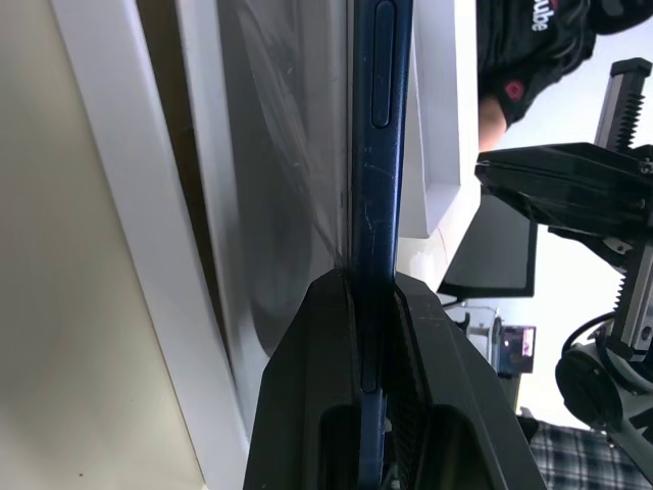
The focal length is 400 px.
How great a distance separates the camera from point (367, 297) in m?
0.085

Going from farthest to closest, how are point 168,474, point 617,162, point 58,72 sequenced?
point 617,162, point 168,474, point 58,72

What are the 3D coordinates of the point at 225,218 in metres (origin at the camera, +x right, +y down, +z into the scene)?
(-0.022, -0.006, 0.087)

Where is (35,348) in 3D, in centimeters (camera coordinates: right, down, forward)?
(-5.6, 1.9, 7.4)

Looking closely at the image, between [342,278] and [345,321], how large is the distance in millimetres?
18

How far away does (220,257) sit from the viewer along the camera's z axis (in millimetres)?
87

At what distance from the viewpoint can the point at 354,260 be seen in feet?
0.278

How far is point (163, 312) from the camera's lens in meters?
0.090

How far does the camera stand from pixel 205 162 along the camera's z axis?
0.264ft

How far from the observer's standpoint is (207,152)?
80 millimetres

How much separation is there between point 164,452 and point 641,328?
0.568 ft

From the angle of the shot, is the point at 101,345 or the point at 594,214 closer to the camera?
the point at 101,345

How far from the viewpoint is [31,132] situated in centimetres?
6.8

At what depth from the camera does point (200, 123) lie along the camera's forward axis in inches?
3.08

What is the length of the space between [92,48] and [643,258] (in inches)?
7.40

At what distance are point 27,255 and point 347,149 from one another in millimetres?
66

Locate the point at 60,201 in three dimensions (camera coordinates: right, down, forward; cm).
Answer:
(-5.0, -0.9, 7.4)

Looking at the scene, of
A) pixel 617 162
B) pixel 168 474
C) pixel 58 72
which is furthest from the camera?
pixel 617 162

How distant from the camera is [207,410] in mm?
103

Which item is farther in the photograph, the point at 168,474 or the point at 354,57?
the point at 168,474

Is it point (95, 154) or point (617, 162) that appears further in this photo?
point (617, 162)

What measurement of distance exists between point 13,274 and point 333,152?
7.1 cm

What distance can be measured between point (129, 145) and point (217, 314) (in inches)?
1.60
